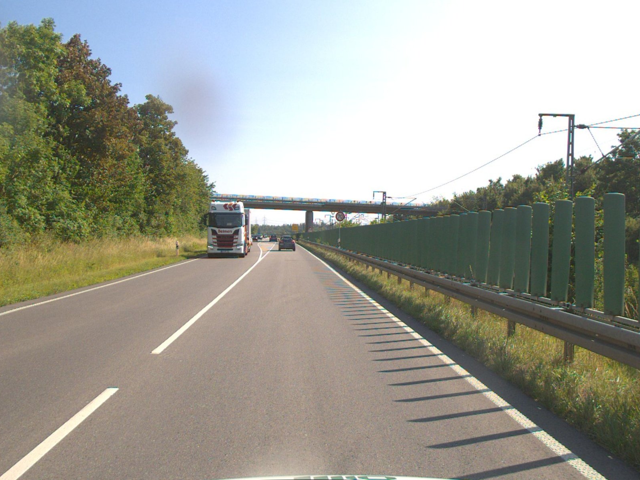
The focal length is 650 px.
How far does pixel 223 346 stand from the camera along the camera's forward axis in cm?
881

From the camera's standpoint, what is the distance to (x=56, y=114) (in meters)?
32.3

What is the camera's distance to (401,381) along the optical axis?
6.83m

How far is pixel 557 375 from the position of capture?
6.88m

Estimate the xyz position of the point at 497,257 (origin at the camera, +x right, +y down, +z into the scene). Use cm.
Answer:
(292, 28, 1067)

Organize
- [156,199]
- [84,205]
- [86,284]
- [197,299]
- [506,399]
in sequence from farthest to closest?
[156,199] → [84,205] → [86,284] → [197,299] → [506,399]

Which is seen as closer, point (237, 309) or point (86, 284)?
point (237, 309)

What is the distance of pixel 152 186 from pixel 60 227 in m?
19.1

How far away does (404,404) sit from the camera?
19.4ft

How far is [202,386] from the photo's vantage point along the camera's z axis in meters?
6.54

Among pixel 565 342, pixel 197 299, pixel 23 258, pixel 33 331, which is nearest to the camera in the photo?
pixel 565 342

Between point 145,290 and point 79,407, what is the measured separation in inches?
485

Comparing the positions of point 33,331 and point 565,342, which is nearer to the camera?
point 565,342

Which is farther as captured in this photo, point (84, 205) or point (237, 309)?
point (84, 205)

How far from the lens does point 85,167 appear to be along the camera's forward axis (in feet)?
107

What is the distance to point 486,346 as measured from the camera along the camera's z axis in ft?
28.3

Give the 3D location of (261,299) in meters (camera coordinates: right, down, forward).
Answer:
(-1.40, 1.36, 15.48)

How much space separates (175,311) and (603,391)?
8.76m

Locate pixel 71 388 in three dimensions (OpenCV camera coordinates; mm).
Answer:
(-2509, 1422, 6482)

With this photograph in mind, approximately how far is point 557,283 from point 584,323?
1543 millimetres

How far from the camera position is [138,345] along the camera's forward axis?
896 cm

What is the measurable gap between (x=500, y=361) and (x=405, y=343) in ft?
6.14

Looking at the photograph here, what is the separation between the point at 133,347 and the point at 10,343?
6.03 feet
